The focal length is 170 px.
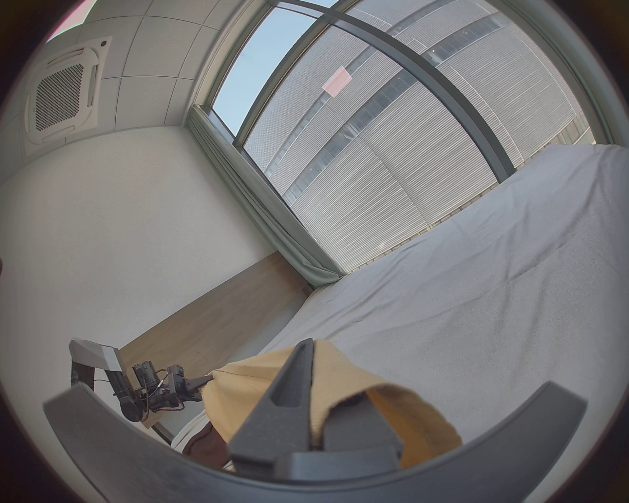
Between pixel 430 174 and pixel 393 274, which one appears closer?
pixel 393 274

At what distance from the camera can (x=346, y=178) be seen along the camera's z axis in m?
1.116

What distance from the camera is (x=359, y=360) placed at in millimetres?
389

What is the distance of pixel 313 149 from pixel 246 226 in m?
0.857

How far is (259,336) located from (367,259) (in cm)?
92.5

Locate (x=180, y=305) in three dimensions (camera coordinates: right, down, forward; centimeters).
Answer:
(-78.7, 31.8, 81.3)

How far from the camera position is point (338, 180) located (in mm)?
1145

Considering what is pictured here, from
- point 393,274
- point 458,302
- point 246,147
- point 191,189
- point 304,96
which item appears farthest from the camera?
point 246,147

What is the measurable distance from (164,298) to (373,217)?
1.418 metres

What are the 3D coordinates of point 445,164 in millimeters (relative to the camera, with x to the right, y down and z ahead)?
(782, -522, 786)

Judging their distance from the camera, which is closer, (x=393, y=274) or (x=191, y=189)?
(x=393, y=274)

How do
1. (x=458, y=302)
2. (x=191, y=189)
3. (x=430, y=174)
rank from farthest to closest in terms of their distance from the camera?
(x=191, y=189)
(x=430, y=174)
(x=458, y=302)

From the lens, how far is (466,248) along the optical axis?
0.449m

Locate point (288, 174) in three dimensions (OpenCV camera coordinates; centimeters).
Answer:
(-21.2, -64.0, 132.1)

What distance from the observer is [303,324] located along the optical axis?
881 millimetres

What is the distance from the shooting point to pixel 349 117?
37.18 inches

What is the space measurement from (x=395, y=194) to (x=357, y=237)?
15.80 inches

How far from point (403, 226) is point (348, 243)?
418 millimetres

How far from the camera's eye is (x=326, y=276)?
50.79 inches

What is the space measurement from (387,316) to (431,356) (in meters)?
0.226

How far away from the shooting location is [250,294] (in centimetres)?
111.3

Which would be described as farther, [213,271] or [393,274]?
[213,271]

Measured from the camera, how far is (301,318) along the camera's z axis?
1001mm
